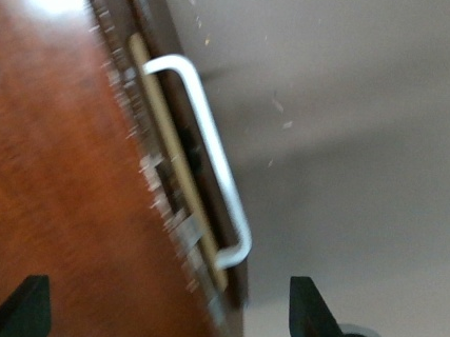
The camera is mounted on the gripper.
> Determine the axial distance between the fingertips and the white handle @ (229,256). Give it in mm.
Approximately 139 mm.
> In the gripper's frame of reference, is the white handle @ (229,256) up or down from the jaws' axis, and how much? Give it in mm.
43 mm down.
